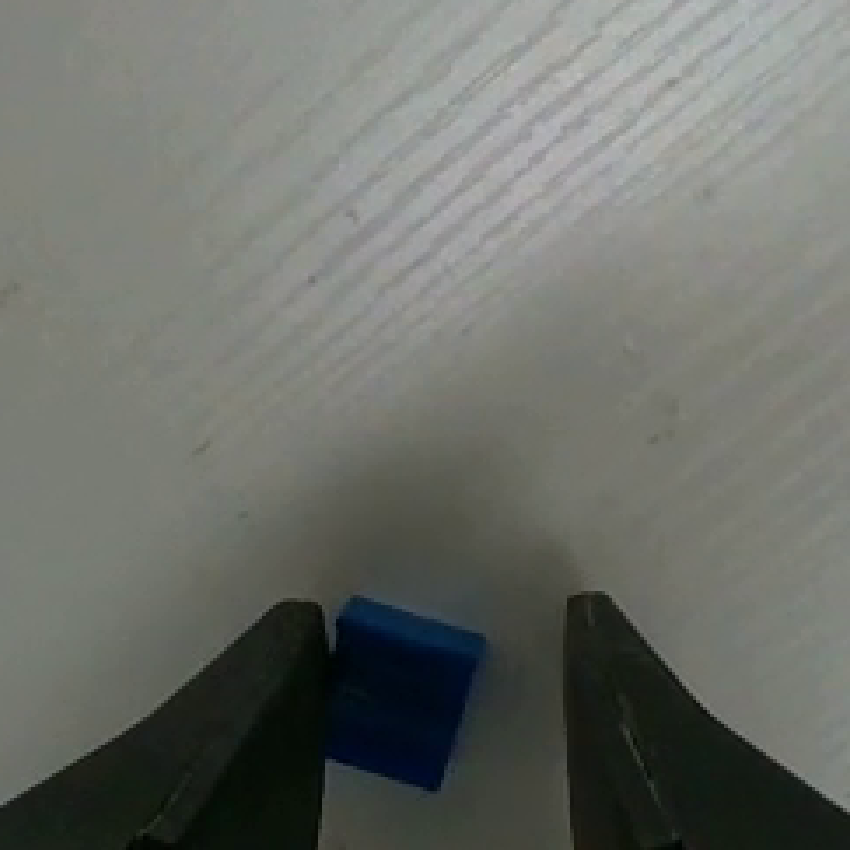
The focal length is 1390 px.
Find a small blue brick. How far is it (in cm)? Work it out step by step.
Location: (404, 666)
Opposite edges: (369, 772), (417, 618)
Span in the image = √((417 − 369)² + (772 − 618)²) = 161 px
Actual span ≈ 1.8 cm
Distance = focal length × actual span / span in the image = 1390 × 1.8 / 161 = 15.5 cm
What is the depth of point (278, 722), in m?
0.11
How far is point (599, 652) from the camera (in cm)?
12.1
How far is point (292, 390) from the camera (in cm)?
15.3
